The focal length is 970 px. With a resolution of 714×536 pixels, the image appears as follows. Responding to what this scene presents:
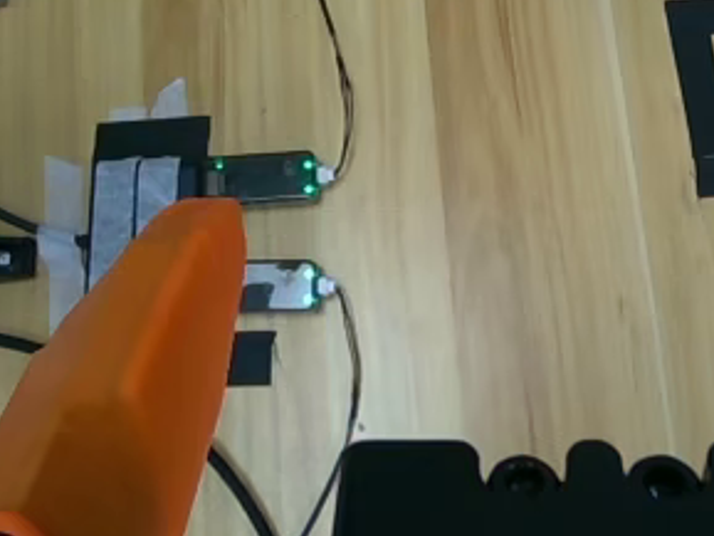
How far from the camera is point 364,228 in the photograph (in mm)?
459

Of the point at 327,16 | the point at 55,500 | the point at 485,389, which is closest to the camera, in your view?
the point at 55,500

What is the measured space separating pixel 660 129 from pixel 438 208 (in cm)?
11.3

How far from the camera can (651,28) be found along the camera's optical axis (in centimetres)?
45.4

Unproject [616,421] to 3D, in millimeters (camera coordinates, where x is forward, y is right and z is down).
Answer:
(427, 115, 68)

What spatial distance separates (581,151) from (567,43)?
5.6cm

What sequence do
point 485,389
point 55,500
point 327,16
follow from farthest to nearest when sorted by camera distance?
point 327,16
point 485,389
point 55,500

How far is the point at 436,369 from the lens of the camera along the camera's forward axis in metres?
0.44

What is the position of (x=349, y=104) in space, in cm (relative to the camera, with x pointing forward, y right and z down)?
(46.8, -0.3, -7.9)

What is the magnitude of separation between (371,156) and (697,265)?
16.1cm

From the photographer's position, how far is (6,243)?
47.3cm

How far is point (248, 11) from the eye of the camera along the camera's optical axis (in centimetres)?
48.7

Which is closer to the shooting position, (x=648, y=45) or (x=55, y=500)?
(x=55, y=500)

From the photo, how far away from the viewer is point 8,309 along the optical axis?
0.48 m

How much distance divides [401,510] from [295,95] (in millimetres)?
411

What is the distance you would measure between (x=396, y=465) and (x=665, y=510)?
0.073ft

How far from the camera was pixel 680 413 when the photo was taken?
0.42 metres

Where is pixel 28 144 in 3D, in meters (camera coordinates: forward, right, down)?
(0.491, -0.158, -0.061)

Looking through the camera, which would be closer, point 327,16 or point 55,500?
point 55,500

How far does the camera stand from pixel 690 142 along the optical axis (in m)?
0.44

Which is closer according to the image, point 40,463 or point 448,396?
point 40,463

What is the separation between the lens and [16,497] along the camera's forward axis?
0.306 ft
